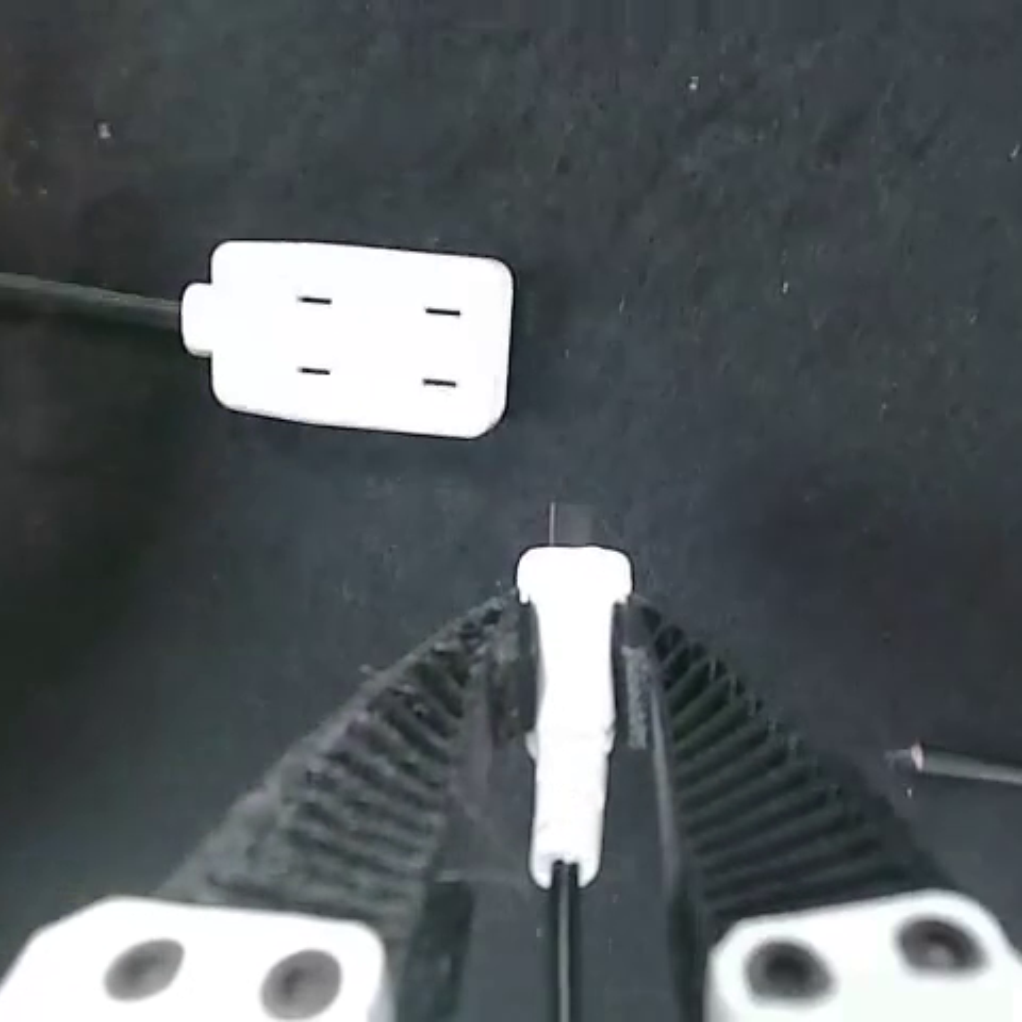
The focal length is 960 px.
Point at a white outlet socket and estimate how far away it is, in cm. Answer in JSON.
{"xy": [358, 339], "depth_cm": 16.0}
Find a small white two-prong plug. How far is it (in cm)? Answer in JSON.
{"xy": [571, 690], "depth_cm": 12.6}
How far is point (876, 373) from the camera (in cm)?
18.2
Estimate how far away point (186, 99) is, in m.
0.170
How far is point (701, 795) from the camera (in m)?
0.094
